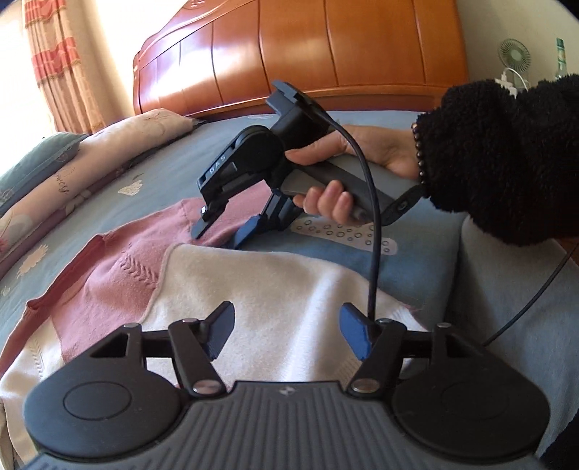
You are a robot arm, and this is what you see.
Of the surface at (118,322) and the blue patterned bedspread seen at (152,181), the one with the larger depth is the blue patterned bedspread seen at (152,181).
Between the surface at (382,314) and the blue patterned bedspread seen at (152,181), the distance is 26 in.
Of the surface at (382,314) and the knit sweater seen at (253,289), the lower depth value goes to the surface at (382,314).
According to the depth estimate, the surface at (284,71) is 29 in from the camera.
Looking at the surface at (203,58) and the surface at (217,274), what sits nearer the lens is the surface at (217,274).
